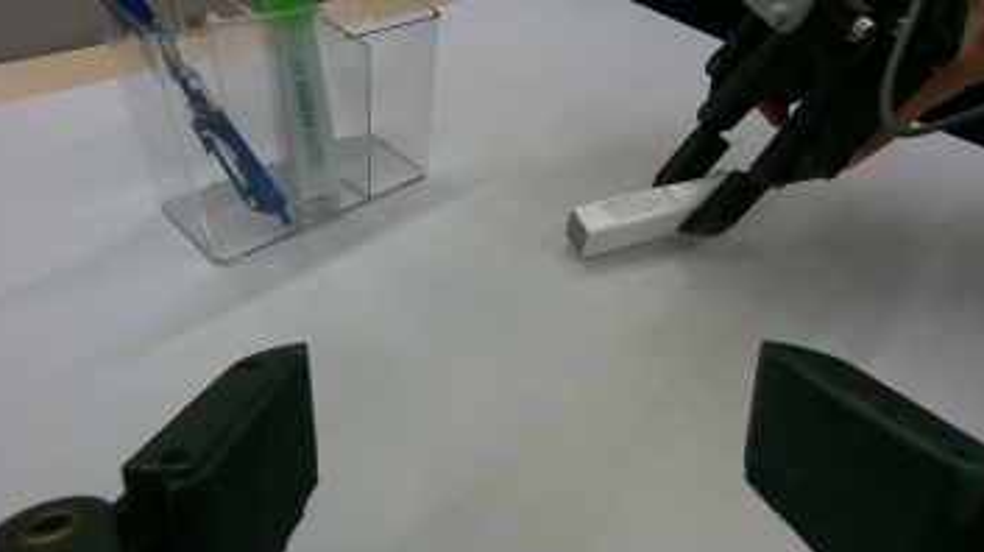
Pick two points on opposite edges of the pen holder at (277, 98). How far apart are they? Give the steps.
True size ≈ 13.1 cm
Edges: (137, 131), (427, 131)
Size in the image = 427 - 137 = 290 px
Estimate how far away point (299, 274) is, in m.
0.273
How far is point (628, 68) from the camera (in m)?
0.472
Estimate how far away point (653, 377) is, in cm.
25.6
